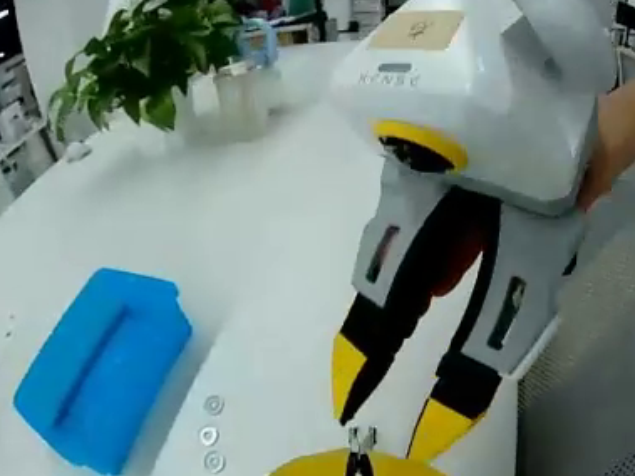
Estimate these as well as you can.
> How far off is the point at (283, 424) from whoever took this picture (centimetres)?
22.8
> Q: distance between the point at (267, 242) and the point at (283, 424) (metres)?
0.207
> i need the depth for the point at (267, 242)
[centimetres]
38.8
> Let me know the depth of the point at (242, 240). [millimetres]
398
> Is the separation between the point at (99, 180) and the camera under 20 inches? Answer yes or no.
No.
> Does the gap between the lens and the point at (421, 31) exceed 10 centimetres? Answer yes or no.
No.
